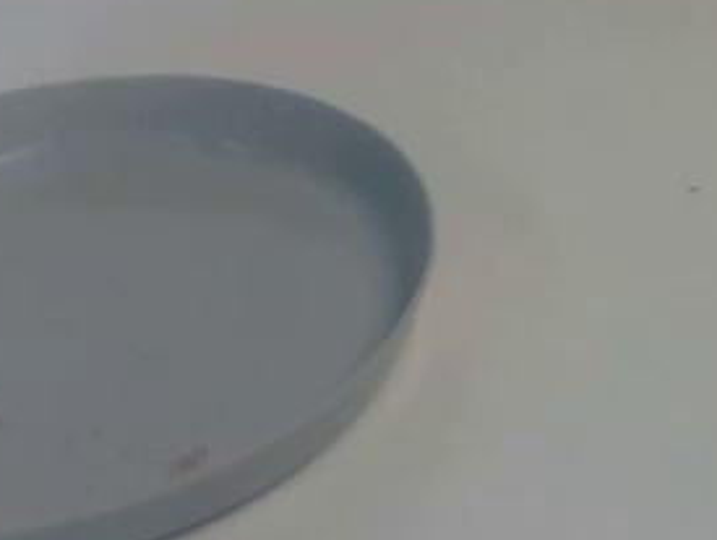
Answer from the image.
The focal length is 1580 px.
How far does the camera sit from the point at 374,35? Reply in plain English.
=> The estimated depth of the point at 374,35 from the camera is 53 centimetres.
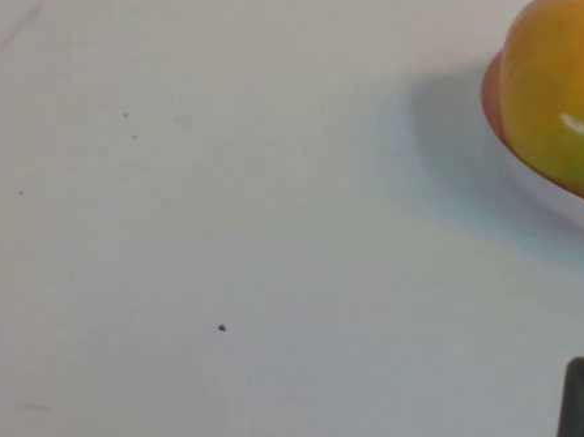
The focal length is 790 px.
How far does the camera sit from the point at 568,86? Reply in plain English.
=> The estimated depth of the point at 568,86 from the camera is 30 centimetres.
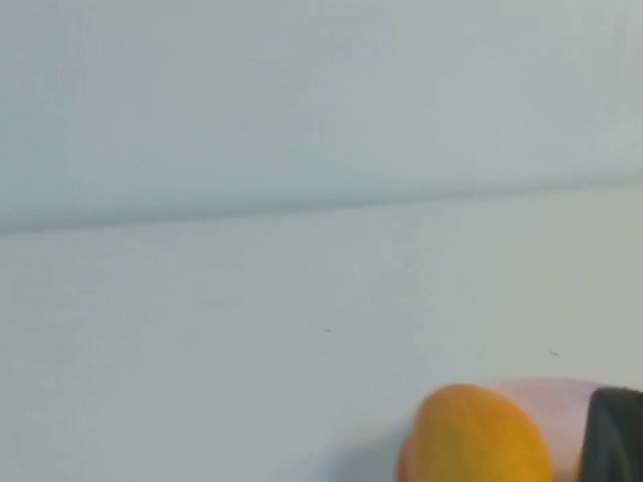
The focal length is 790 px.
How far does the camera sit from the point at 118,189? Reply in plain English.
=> The estimated depth of the point at 118,189 from the camera is 70 centimetres.
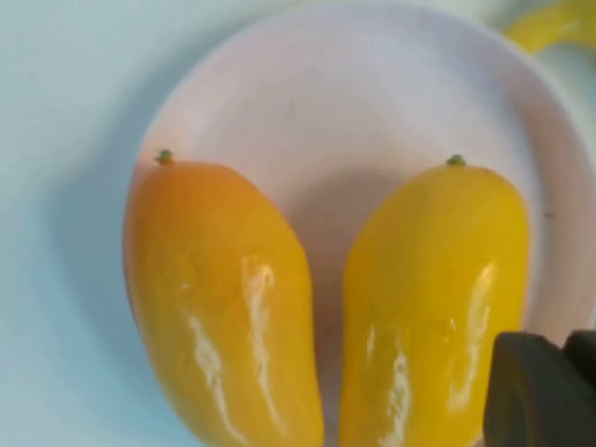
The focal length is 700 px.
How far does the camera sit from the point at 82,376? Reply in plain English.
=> The estimated depth of the point at 82,376 from the camera is 31 centimetres.
